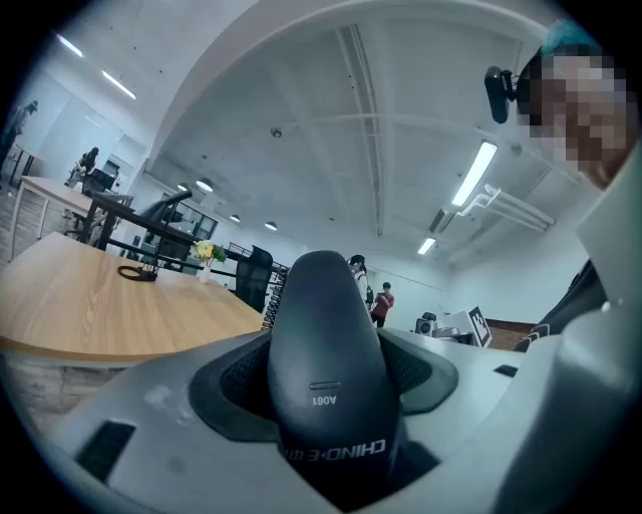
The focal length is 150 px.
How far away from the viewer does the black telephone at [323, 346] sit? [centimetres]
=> It's roughly 7.8 centimetres from the lens.
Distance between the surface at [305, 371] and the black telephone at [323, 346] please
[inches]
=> ~0.7 inches
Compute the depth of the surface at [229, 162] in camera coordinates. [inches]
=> 131.4 inches or so.
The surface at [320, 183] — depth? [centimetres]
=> That's 360.7 centimetres.
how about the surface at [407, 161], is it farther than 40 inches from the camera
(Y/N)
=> Y
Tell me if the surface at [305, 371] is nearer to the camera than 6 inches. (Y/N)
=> Y
